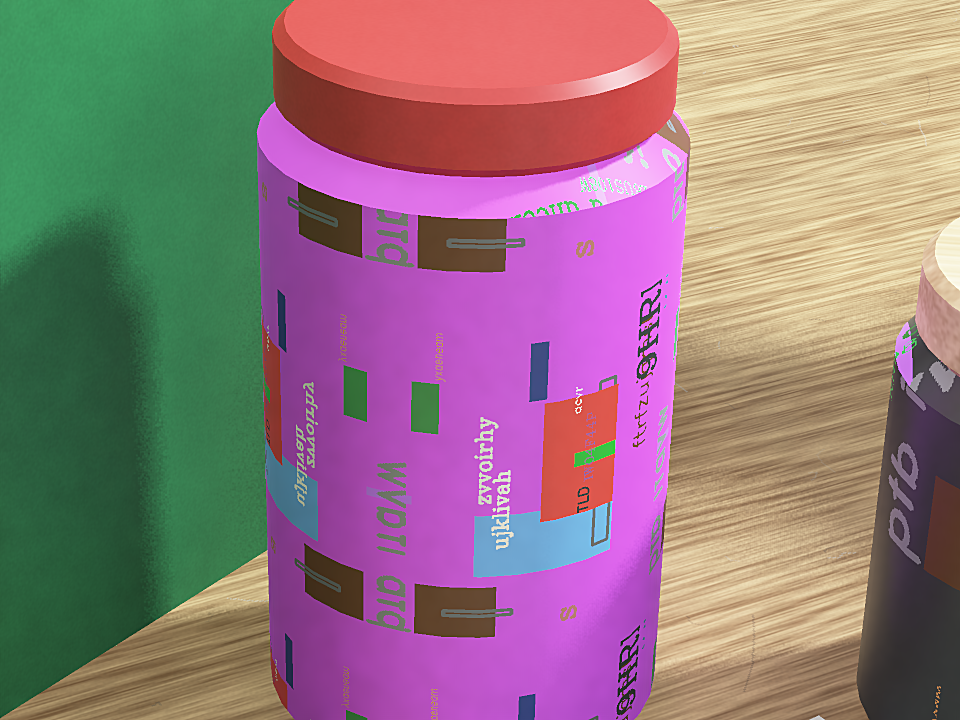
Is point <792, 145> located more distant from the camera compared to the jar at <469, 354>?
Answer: yes
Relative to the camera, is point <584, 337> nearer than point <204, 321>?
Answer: yes
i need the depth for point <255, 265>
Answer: about 46 cm
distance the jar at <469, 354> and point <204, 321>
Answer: about 9 cm
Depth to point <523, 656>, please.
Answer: about 40 cm
